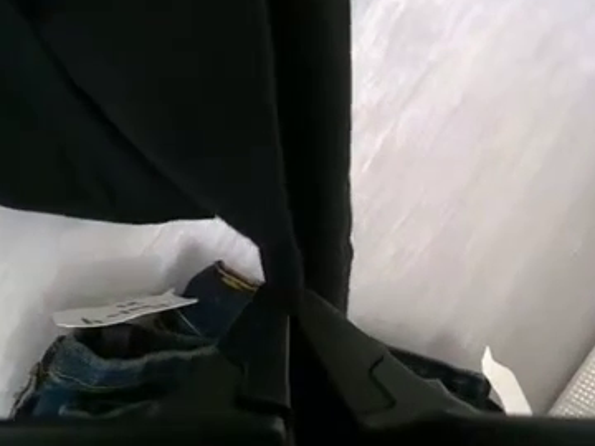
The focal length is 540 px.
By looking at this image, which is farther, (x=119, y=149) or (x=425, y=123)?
(x=425, y=123)

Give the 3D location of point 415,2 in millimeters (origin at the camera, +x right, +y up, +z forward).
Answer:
(54, 104, 259)

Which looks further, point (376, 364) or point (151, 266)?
point (151, 266)

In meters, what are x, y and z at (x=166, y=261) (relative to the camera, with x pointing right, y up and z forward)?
(-0.056, -0.016, 0.222)

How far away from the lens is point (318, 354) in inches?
3.00

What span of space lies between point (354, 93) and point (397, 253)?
0.083 m

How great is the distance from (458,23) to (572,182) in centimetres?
11.8

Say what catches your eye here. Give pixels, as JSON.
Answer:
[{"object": "black garment", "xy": [306, 200]}, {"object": "cloth", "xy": [314, 167]}]

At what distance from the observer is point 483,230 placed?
0.984ft

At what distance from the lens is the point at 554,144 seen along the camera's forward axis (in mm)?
311

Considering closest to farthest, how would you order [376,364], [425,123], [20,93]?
[376,364]
[20,93]
[425,123]

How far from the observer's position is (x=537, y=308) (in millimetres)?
329

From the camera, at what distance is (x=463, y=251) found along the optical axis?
0.296 metres

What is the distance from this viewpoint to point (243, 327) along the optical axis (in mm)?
83

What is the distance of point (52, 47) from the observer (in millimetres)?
181

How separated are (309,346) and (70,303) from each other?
15.7 centimetres

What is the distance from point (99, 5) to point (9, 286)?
0.366ft

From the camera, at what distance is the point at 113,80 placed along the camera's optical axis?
0.184 metres
